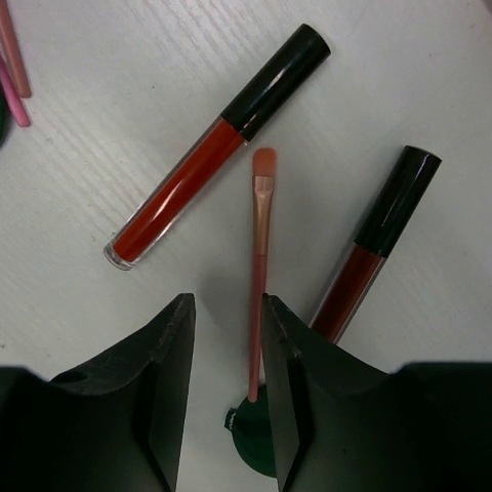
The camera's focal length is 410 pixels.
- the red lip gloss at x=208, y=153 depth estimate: 14 cm
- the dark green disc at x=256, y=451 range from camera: 18 cm
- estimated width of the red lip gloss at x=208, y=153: 1 cm
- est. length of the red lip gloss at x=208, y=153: 10 cm
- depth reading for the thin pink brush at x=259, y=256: 15 cm
